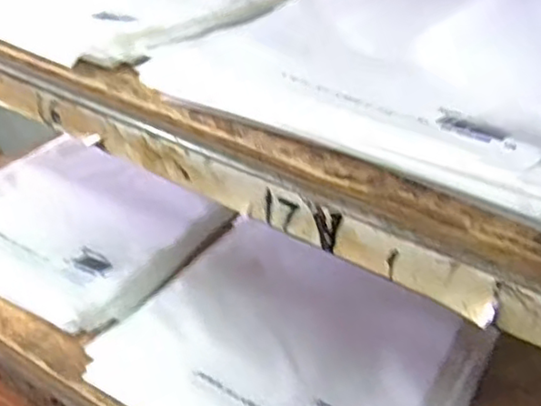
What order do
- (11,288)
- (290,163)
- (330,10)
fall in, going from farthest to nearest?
(11,288) → (330,10) → (290,163)

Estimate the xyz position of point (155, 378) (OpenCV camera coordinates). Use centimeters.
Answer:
(-11.3, 17.2, 64.8)

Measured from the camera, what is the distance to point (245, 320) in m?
0.725

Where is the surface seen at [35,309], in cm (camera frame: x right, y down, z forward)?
(-25.8, 11.6, 71.4)

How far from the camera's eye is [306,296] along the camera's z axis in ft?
2.509

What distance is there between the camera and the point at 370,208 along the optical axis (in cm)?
37.3

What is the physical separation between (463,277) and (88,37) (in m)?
0.357

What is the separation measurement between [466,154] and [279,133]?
12.2 cm

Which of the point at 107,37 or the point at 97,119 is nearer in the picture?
the point at 97,119

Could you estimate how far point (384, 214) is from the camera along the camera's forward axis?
0.369 m

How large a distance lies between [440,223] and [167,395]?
0.377 metres

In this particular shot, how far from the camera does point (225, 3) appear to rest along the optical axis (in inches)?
25.25

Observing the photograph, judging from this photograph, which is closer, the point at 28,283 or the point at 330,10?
the point at 330,10

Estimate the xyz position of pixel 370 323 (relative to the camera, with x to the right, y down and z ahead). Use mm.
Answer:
(111, 133, 722)

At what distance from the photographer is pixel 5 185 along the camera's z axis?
89.0 cm

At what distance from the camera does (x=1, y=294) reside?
28.95 inches

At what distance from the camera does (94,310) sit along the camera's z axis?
2.324 feet

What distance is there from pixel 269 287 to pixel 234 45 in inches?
13.28

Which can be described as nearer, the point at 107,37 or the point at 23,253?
the point at 107,37

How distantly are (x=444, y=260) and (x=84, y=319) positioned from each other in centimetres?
46.5

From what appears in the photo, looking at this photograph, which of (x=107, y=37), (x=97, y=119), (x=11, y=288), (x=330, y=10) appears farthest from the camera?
(x=11, y=288)

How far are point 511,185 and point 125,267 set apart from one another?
1.714 feet

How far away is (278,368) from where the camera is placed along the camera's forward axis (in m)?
0.676
